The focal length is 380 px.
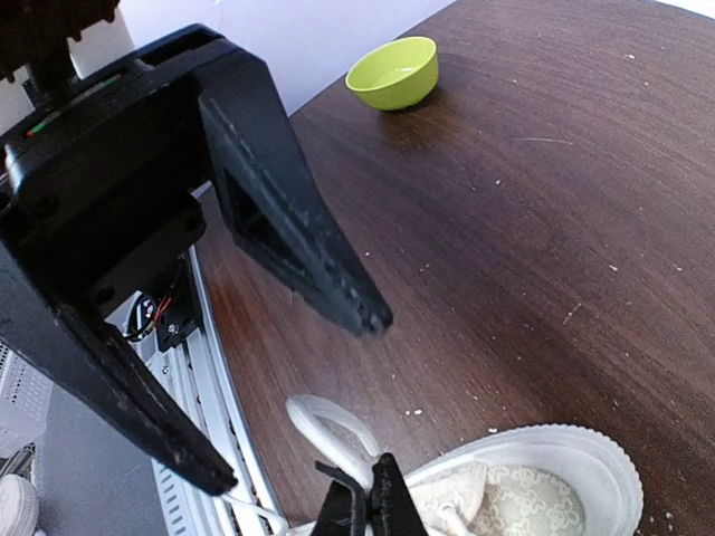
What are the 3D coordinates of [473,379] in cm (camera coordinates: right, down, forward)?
(6.9, 7.2, 22.6)

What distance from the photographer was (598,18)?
0.353 meters

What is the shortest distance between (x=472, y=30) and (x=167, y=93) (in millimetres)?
518

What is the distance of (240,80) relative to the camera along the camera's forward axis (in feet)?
0.278

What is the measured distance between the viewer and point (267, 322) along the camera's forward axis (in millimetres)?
337

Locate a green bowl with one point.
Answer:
(393, 69)

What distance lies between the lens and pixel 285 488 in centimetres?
24.1

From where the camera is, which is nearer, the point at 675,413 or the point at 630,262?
the point at 675,413

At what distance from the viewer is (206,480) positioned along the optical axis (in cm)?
6.3

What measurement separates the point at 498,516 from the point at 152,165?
20.4 cm

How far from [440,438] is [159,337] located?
33.8cm

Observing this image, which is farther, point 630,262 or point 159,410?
point 630,262

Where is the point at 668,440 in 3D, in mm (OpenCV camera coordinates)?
(169, 97, 147)

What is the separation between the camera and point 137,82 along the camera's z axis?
77 mm

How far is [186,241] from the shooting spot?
4.93 inches

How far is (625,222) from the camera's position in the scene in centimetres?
22.5

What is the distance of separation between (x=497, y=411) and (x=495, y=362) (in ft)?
0.105

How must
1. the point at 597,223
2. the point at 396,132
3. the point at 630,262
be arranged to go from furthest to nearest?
the point at 396,132 → the point at 597,223 → the point at 630,262
